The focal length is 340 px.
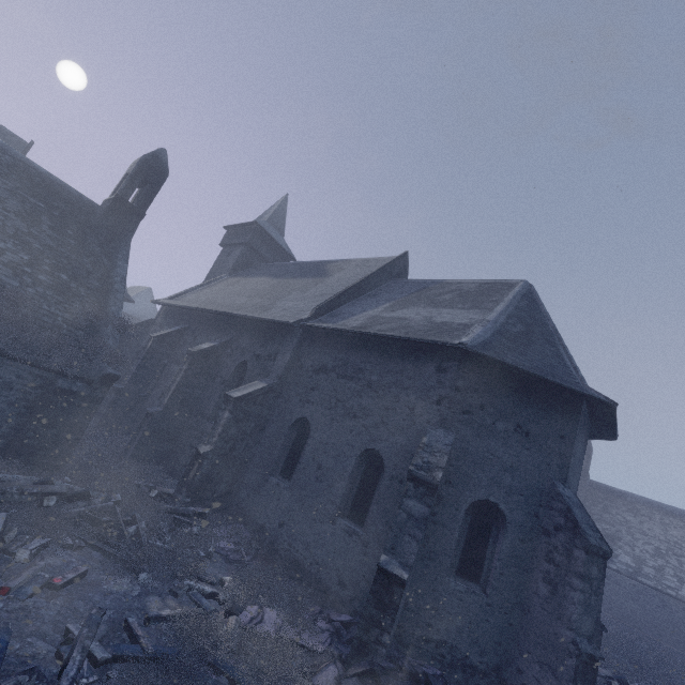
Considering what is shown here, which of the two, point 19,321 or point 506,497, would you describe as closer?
point 506,497

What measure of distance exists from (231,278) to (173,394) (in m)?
11.2

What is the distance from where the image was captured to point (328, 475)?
9.72 metres

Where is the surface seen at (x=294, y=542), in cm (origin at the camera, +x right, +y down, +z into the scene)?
(-131, 549, 941)

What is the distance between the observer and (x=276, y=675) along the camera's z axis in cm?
534

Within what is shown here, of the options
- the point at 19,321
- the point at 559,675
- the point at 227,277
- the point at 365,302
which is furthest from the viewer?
the point at 227,277

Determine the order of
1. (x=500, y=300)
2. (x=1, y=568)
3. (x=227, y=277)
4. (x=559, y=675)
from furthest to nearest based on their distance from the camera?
(x=227, y=277) > (x=500, y=300) > (x=559, y=675) > (x=1, y=568)

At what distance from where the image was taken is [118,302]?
40.2ft

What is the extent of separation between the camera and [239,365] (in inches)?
555

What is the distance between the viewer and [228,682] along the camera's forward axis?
5.28m

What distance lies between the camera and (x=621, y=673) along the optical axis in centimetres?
1138

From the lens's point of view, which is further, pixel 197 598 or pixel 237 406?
pixel 237 406

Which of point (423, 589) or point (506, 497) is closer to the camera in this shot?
point (423, 589)

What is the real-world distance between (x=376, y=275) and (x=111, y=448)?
1281 cm

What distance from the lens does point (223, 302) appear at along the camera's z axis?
17922 mm

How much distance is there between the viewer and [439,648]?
7.38 meters

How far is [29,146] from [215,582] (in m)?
28.7

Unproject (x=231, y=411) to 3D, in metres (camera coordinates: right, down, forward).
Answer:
(-3.56, 2.22, 11.02)

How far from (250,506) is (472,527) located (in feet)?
21.7

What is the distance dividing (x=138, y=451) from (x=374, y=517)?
32.1 feet

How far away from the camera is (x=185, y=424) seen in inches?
561

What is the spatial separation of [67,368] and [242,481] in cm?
611

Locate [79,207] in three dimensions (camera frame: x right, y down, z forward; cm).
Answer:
(-1063, -548, 1386)
